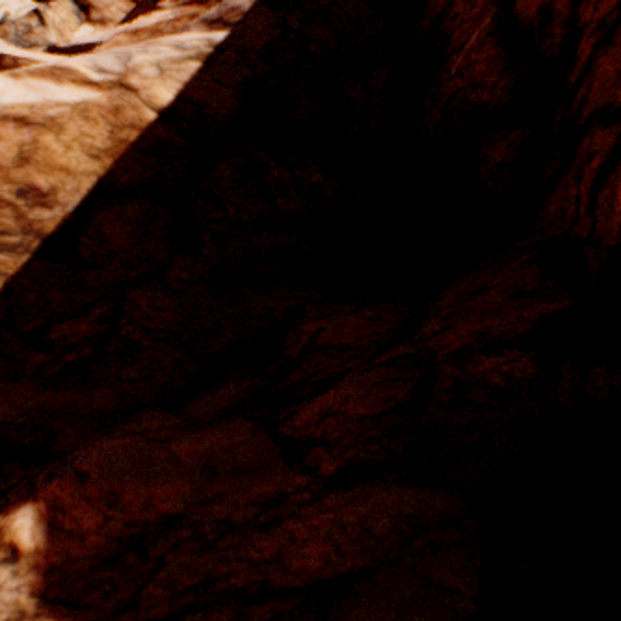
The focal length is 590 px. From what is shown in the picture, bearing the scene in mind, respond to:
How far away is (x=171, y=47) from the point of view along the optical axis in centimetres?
947

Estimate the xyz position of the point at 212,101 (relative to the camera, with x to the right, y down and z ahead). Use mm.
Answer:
(-1442, -3190, 9449)

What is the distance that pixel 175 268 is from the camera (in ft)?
28.1

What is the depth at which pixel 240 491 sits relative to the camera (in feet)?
17.0

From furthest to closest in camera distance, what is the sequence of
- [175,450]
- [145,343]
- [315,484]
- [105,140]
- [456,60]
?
1. [456,60]
2. [105,140]
3. [145,343]
4. [175,450]
5. [315,484]

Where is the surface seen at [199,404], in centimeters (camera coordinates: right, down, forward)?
(-124, 110, 702)

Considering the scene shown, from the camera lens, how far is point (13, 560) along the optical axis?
5242 mm

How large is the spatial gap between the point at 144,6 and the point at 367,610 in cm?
1756

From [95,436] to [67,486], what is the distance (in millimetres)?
1494

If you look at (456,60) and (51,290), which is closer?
(51,290)

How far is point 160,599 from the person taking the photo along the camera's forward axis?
4791mm

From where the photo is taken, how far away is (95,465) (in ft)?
18.5

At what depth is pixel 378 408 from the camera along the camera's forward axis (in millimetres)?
5522

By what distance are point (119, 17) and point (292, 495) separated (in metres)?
31.4

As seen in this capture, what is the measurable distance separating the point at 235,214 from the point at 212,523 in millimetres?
5299

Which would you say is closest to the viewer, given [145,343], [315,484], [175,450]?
[315,484]

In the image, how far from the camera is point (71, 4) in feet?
98.7

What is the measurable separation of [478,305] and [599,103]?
282cm

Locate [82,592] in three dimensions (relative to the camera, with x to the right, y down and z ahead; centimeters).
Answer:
(-182, 230, 496)

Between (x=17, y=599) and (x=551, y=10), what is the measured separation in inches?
358

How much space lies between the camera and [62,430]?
7.25 meters

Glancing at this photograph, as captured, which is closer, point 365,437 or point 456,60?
point 365,437

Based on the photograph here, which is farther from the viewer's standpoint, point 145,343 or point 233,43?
point 233,43
